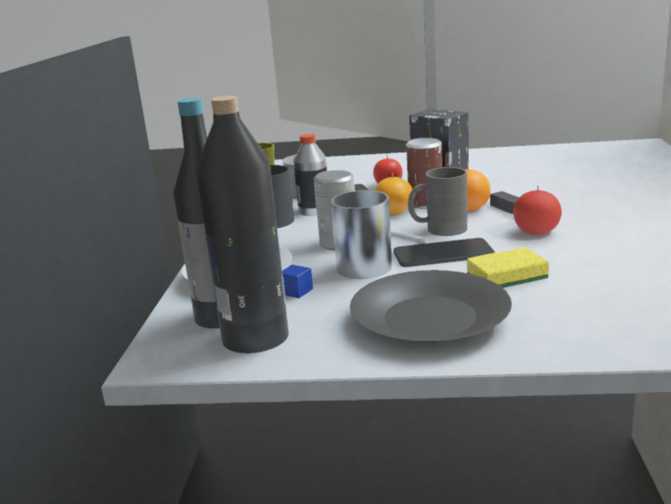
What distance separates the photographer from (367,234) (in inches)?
42.23

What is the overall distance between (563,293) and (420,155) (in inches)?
17.26

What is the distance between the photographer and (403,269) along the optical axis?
3.680 ft

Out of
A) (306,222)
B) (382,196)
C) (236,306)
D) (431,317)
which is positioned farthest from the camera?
(306,222)

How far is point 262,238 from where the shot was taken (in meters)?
0.868

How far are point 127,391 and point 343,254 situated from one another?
0.382 metres

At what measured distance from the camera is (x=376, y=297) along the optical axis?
1.003 metres

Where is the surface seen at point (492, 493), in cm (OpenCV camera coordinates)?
(40.6, 62.3, 188.0)

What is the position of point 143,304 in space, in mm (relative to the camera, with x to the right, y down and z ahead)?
(-461, 126, 1744)

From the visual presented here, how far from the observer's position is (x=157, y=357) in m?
0.923

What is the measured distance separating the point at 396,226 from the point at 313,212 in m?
0.176

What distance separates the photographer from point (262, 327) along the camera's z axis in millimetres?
903

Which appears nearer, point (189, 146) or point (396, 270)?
point (189, 146)

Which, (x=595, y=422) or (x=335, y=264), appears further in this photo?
(x=595, y=422)

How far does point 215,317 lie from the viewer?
0.978 meters

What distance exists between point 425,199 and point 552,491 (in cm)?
95.4

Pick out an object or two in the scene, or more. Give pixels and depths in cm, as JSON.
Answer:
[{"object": "bottle", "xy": [306, 171], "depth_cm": 135.7}, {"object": "block", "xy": [297, 280], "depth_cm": 104.0}, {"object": "pen", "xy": [408, 237], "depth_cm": 122.8}]

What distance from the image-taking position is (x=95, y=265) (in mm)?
1486
